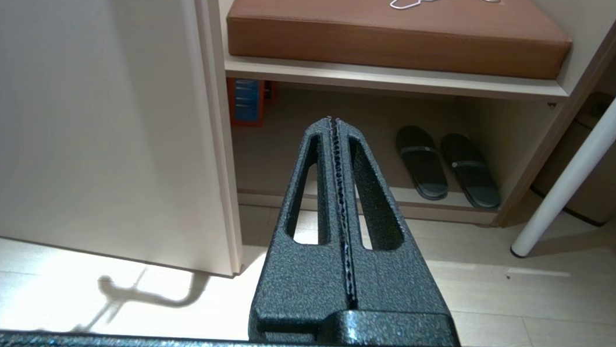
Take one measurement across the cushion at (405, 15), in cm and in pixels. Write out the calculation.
Real size ≈ 66.7 cm
Opposite edges: (234, 2), (559, 27)
Size in the image = √((559 - 234)² + (27 - 2)²) = 326 px
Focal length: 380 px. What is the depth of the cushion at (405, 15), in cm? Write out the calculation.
Distance = focal length · real size / size in the image = 380 · 66.7 / 326 = 77.7 cm
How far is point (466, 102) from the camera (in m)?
1.19
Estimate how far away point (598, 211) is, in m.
1.00
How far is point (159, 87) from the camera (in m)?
0.56
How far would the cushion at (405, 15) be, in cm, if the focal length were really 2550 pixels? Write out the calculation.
Distance = focal length · real size / size in the image = 2550 · 66.7 / 326 = 521.7 cm
